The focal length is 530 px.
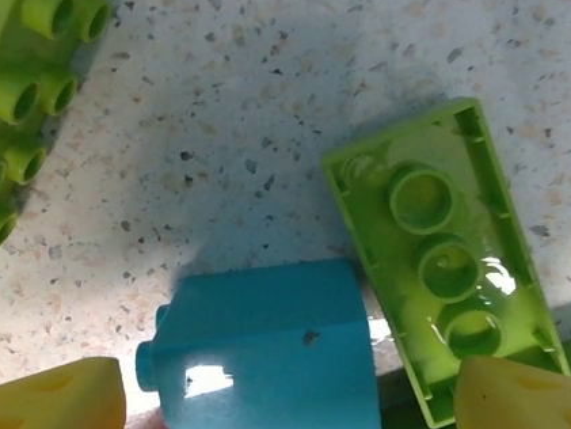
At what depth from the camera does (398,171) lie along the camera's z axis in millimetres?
105

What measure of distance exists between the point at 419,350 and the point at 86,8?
0.095m

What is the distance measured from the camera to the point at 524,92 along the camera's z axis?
0.110 meters

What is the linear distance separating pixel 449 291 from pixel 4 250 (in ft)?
0.323

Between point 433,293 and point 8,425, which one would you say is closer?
point 8,425

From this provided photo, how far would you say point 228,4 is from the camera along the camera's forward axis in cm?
10.6

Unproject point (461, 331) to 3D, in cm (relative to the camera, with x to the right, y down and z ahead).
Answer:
(3.7, 2.5, 11.4)

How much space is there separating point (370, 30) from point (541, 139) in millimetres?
44

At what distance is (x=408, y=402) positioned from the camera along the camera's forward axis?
12.9 cm

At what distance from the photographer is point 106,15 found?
103 mm

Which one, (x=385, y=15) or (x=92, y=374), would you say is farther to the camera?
(x=385, y=15)

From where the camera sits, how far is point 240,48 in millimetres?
108

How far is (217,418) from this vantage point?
0.310 feet

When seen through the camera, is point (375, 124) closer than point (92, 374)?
No

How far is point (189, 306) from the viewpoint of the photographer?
107mm

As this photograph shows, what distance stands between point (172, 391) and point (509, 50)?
0.306 feet

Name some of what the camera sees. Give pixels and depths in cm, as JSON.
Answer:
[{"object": "blue sloped brick", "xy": [266, 378], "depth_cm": 9.2}, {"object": "upturned lime brick", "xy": [442, 249], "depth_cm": 10.8}]

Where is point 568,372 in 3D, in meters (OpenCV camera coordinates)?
(0.059, 0.033, 0.112)
